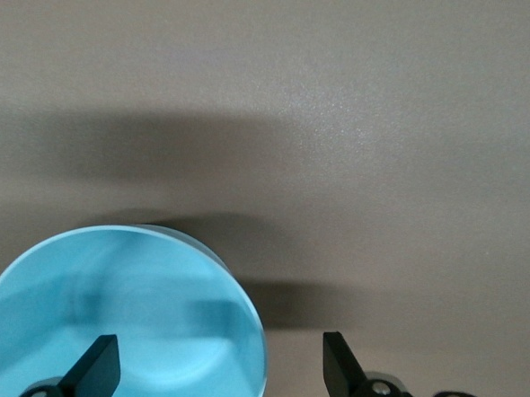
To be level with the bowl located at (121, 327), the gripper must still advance 25 mm.
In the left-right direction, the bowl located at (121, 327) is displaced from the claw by 56 mm left.
